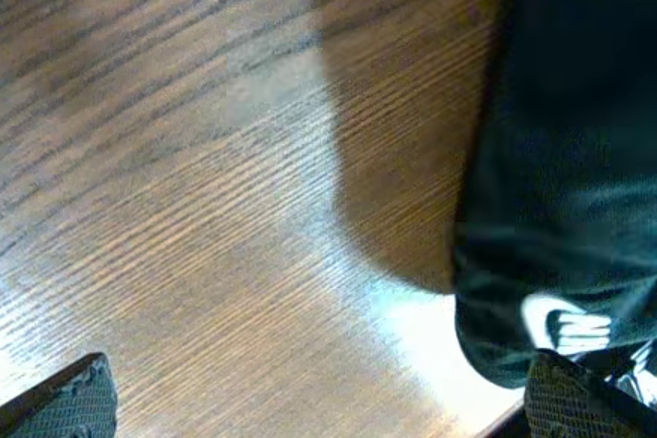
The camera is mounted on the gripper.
<question>Q: lateral offset of the T-shirt near <638, 146> from the end effector's fingertips. In m, please. Use signs: + is left.</question>
<answer>-0.093</answer>
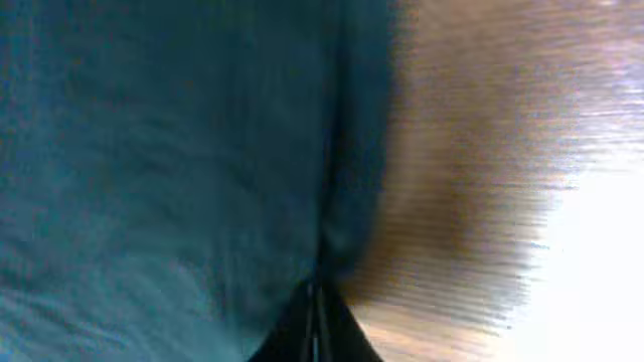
<question>Q: lateral offset of the cloth near <172, 162> from the end effector's fingertips. In m, please. Use signs: + is left.</question>
<answer>0.048</answer>
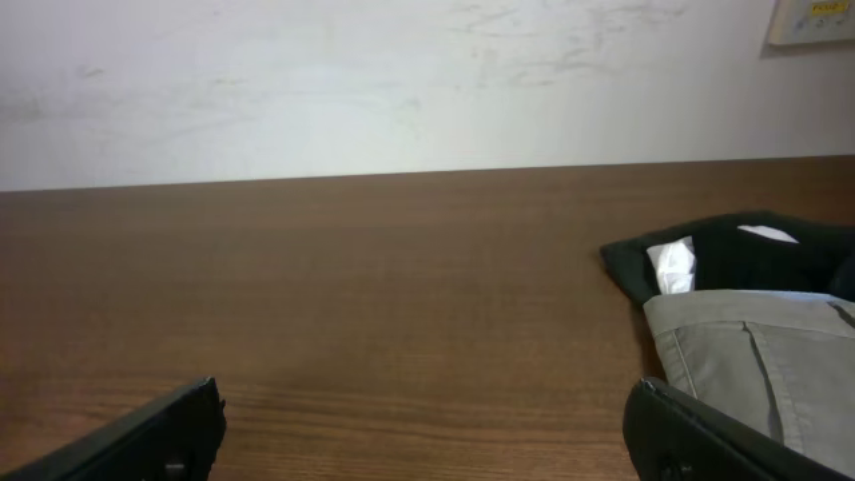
<question>Q: lateral offset of the trousers near <762, 354> from the end effector's fingertips. In m, please. Use signs: + is left.</question>
<answer>-0.204</answer>
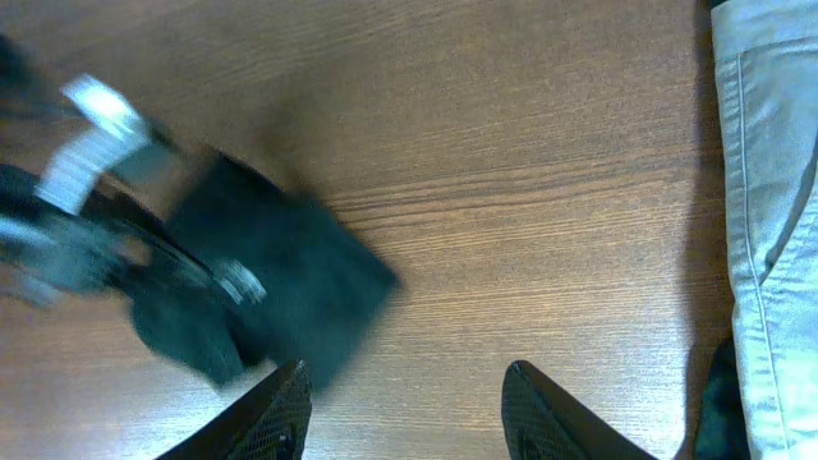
<question>Q: lateral offset of the T-shirt near <276, 276> from the end effector's fingertips. In m, please. Use signs: + is left.</question>
<answer>0.115</answer>
